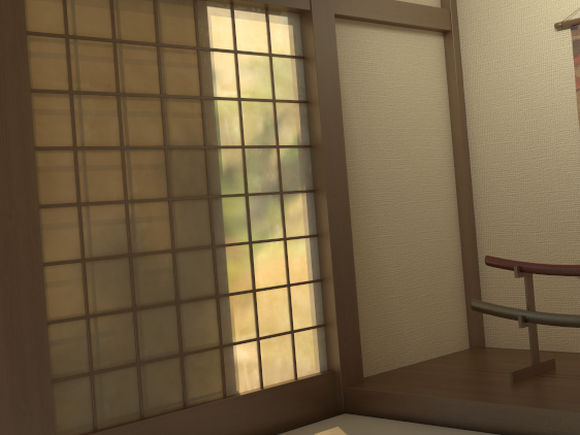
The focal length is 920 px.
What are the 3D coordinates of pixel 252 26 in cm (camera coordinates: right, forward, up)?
(-20, 485, 102)

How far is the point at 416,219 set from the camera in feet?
18.9

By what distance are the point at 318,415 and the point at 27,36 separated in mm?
2508

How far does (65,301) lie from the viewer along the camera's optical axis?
13.0 ft

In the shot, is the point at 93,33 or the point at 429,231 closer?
the point at 93,33

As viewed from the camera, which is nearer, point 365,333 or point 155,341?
point 155,341

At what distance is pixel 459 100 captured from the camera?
6038 millimetres

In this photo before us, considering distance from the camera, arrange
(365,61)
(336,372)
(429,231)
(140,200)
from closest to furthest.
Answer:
(140,200) < (336,372) < (365,61) < (429,231)

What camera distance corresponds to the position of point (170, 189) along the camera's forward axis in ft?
14.4

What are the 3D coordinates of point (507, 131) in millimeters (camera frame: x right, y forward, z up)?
(1380, 5877, 550)

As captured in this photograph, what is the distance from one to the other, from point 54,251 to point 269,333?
136 centimetres

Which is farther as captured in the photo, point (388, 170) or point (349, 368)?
point (388, 170)

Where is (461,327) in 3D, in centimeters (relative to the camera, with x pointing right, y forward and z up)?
(112, 604, -71)

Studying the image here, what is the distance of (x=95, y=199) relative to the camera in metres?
4.09

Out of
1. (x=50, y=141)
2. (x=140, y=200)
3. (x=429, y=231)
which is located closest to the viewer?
(x=50, y=141)

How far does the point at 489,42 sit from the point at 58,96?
3.08m

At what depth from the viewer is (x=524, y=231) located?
5.84 m

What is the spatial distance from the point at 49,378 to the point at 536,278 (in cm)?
326

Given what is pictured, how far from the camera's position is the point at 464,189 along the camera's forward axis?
604cm

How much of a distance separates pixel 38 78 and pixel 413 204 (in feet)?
8.73

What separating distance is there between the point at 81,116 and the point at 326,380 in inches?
79.4

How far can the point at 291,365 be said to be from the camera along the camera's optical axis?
492 centimetres

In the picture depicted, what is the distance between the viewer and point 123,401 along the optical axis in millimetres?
4139
